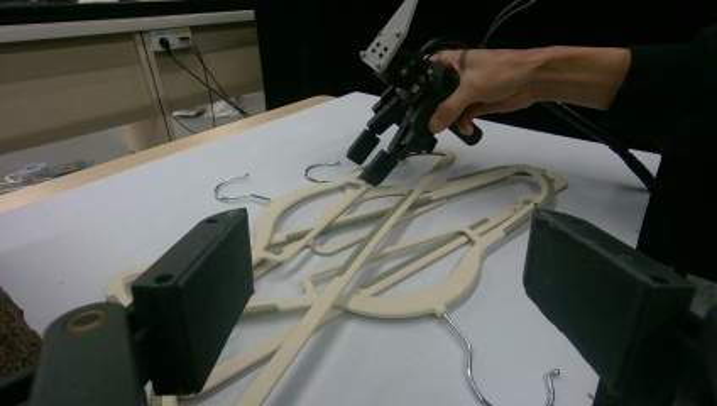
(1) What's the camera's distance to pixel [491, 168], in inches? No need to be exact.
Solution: 17 in.
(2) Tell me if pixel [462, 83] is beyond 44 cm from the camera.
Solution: Nope.
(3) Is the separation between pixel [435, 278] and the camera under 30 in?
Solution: Yep.
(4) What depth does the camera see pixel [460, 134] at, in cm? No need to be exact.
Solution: 39 cm.
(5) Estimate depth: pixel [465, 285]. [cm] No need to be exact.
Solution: 28 cm.
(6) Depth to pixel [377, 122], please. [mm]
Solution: 407 mm.
